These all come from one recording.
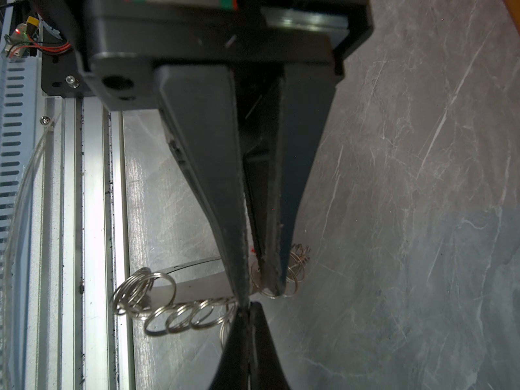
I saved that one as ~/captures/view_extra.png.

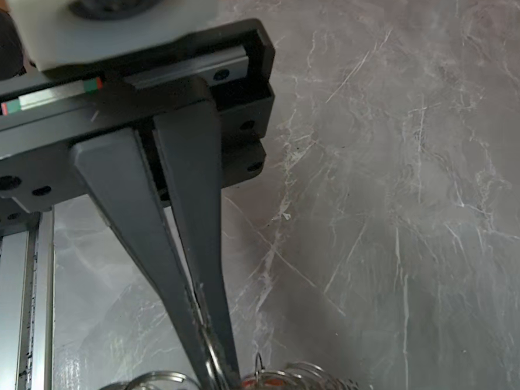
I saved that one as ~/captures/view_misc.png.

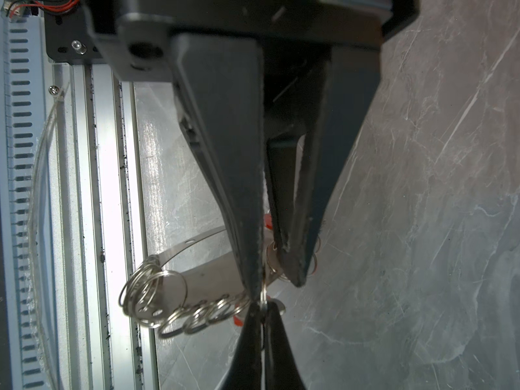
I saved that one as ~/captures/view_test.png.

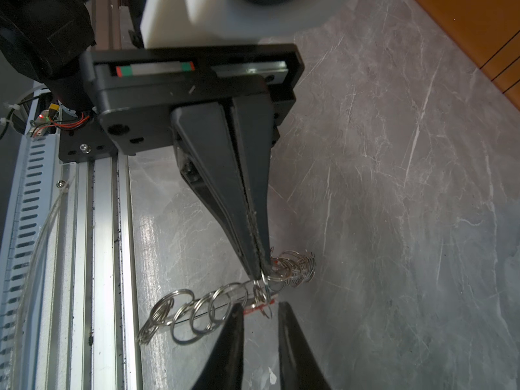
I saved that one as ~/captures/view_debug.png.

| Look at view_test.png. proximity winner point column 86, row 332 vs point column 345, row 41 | point column 345, row 41 |
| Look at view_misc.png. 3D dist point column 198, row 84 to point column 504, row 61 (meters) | 0.504 |
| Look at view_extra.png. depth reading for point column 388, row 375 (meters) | 0.260 |
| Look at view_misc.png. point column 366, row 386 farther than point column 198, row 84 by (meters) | 0.140 |
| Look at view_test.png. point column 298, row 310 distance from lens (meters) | 0.264 |
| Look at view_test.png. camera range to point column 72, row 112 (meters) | 0.243 |
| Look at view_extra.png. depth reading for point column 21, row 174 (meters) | 0.221 |
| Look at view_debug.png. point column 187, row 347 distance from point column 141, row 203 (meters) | 0.167 |
